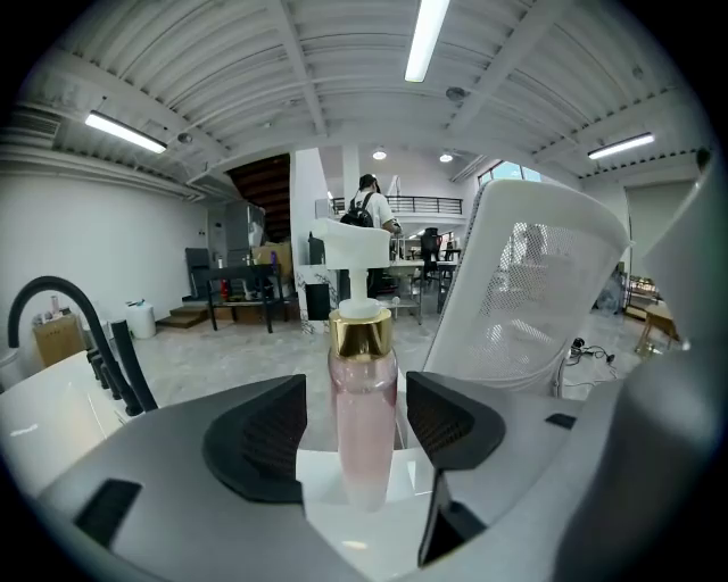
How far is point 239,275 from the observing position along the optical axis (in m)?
1.93

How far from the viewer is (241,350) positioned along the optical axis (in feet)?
5.00

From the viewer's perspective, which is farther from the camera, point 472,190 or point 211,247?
point 472,190

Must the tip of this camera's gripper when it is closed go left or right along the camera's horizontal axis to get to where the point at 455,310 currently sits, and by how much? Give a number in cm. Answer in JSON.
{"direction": "right", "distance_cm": 10.6}

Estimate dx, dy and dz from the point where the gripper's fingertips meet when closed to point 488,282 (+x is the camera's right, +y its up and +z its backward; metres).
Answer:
(0.134, 0.063, -0.056)

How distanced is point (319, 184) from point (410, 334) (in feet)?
11.99

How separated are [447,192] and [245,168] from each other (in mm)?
8355

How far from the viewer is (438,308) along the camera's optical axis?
253.6 centimetres

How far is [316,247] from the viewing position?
2413 mm

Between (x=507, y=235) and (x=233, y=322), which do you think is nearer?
(x=507, y=235)

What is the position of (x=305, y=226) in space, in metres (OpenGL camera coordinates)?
(-0.927, 1.071, -2.672)

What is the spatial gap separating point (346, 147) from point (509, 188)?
9.092ft

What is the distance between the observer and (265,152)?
2053 millimetres

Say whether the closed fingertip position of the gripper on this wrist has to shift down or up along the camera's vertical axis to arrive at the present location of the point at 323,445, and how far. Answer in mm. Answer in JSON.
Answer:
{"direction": "down", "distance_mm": 688}

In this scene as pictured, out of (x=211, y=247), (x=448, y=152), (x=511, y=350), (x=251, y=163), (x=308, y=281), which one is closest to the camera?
(x=511, y=350)

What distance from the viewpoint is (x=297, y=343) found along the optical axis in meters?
1.71

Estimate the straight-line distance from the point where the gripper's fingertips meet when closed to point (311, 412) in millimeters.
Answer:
1042

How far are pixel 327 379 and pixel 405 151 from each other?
834.3cm

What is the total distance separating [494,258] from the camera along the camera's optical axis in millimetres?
147

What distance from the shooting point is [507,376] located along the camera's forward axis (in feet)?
0.78

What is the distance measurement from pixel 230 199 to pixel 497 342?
514.3cm

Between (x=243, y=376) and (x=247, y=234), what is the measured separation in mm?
2307

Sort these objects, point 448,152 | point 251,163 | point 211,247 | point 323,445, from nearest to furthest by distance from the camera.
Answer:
point 323,445 < point 251,163 < point 211,247 < point 448,152

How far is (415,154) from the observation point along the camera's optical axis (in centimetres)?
600.1

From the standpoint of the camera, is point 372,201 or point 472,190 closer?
point 372,201

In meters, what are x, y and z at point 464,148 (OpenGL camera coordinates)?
(1.672, 2.318, -2.041)

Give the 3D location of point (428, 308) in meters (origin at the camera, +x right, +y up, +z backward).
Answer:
(1.104, -0.291, -2.709)
